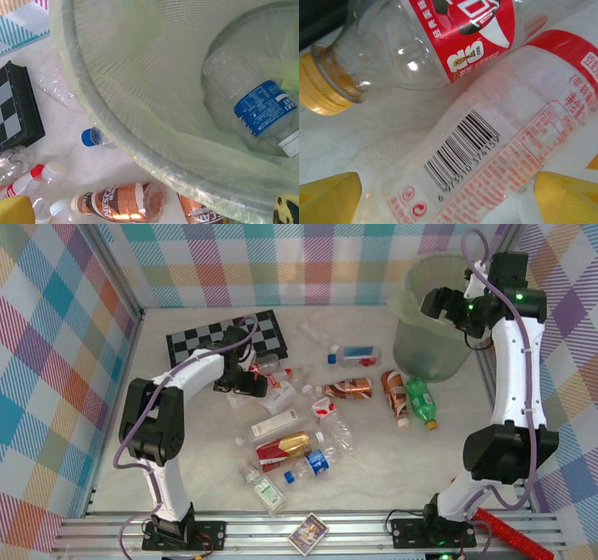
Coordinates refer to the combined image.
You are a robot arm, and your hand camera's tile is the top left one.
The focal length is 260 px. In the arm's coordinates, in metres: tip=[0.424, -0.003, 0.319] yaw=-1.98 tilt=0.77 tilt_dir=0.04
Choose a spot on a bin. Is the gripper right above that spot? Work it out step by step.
Bin: pixel (91, 110)
Spot straight below the gripper: (176, 200)
Gap right in the image ~ -0.043 m
Gap up in the image ~ 0.044 m
Image right, in the arm's axes = (cos(yaw), sin(yaw)) = (cos(-1.98), sin(-1.98)) = (-0.398, -0.917)
Image up, in the arm's axes = (-sin(yaw), cos(yaw)) = (0.917, -0.398)
Move = gap right * image right + gap up * image up = -0.043 * (-0.398, -0.917) + 0.044 * (0.917, -0.398) = (0.057, 0.022) m
New position = tip + move = (0.424, -0.003) + (0.057, 0.022) = (0.481, 0.019) m
Length of the move = sqrt(0.057**2 + 0.022**2) = 0.061 m
Lined up (within 0.02 m)? 0.061 >= 0.02, so no
